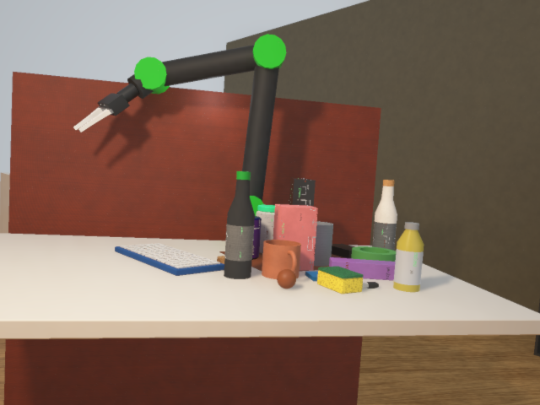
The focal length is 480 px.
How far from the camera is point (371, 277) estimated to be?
1.11 meters

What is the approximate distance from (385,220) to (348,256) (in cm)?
15.4

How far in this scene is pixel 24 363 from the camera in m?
1.58

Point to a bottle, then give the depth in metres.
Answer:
[386, 218], 1.274 metres

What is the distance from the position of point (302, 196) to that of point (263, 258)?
0.958ft

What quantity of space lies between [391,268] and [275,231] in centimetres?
28.8

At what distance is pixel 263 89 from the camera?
138.5cm

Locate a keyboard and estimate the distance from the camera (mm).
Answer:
[170,259], 1107 mm

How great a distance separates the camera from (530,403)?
206.9 cm

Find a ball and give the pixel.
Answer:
[286,278]

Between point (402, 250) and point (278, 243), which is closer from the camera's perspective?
point (402, 250)

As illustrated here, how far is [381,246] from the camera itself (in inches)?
50.43

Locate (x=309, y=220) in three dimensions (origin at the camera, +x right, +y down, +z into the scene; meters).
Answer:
(0.095, 0.044, 1.147)

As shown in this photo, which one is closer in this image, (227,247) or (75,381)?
(227,247)

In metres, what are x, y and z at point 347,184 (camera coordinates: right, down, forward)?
(0.281, -0.066, 1.726)

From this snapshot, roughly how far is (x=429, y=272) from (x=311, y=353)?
695 millimetres

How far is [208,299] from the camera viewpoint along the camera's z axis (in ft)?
2.82

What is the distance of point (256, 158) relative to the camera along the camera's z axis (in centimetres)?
140.0

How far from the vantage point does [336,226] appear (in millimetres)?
1733

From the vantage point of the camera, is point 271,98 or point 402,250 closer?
point 402,250
